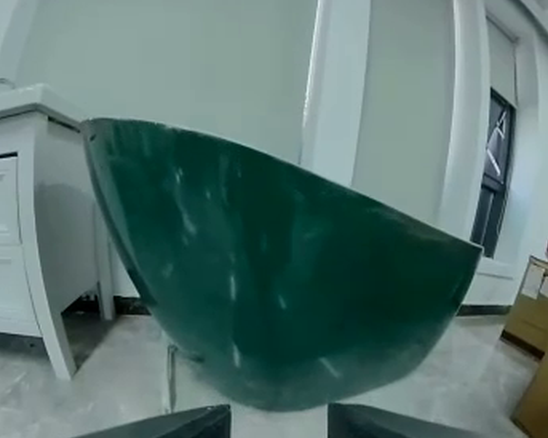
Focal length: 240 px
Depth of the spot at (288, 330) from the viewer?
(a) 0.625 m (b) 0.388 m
b
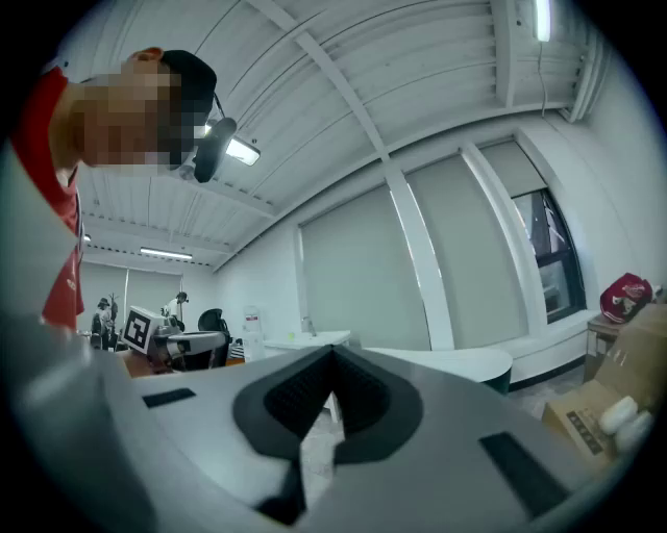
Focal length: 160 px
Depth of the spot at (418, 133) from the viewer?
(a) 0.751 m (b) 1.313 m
b
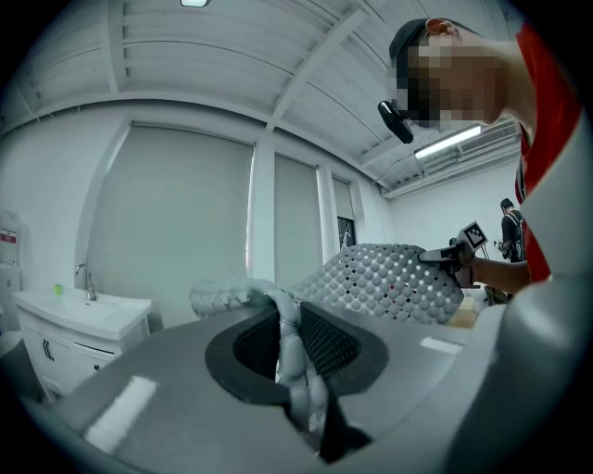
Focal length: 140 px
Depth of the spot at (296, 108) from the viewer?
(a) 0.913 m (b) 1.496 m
b
